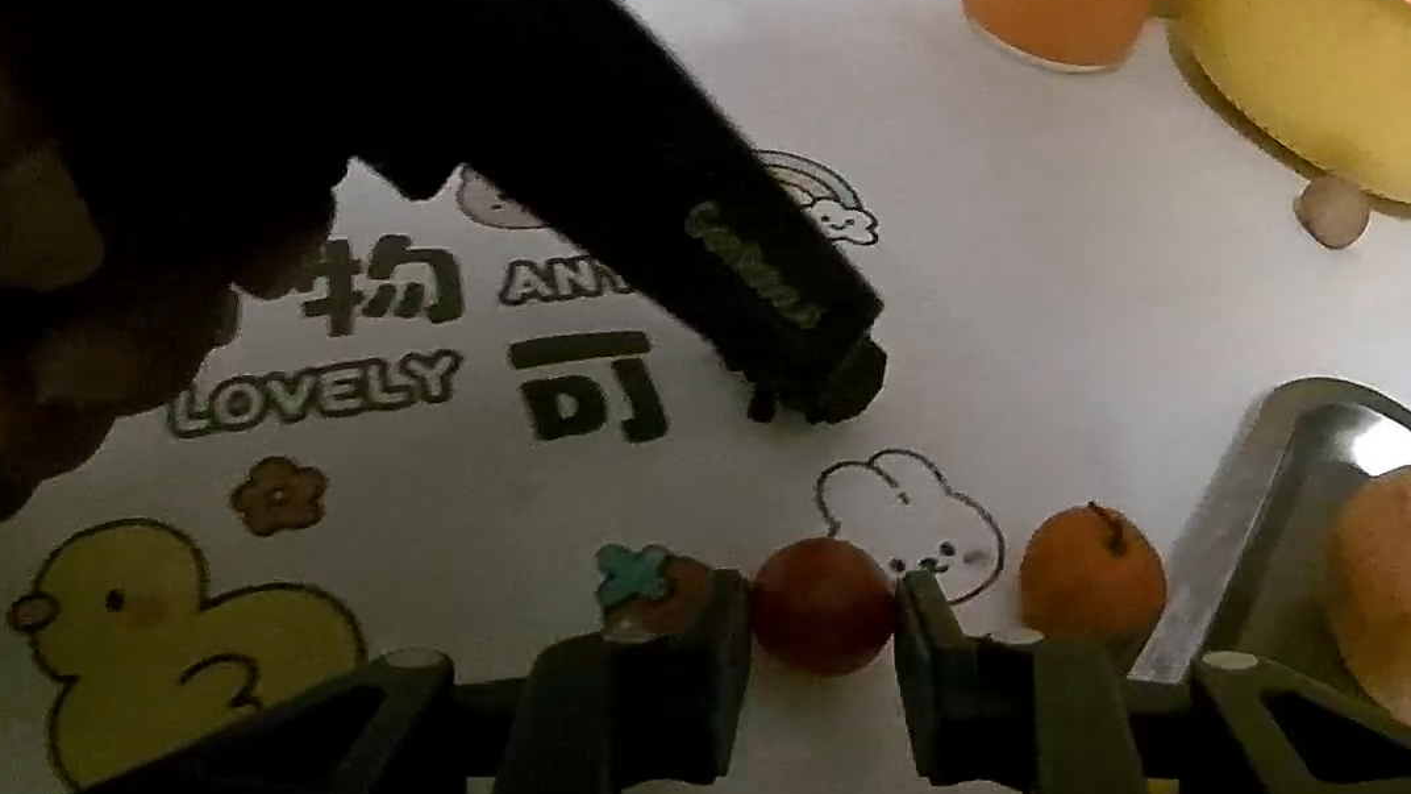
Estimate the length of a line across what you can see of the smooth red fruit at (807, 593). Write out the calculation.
True span ≈ 2.2 cm
Endpoints: (771, 556), (873, 659)
Apparent span = √((873 − 771)² + (659 − 556)²) = 145 px
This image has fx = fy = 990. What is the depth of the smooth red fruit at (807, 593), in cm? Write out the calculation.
Distance from the camera = focal length × true span / apparent span = 990 × 2.2 / 145 = 15.0 cm
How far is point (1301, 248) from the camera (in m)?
0.329
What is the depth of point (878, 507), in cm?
20.3
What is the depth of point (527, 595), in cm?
16.8
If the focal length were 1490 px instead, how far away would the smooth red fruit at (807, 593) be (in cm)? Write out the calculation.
Distance from the camera = focal length × true span / apparent span = 1490 × 2.2 / 145 = 22.6 cm
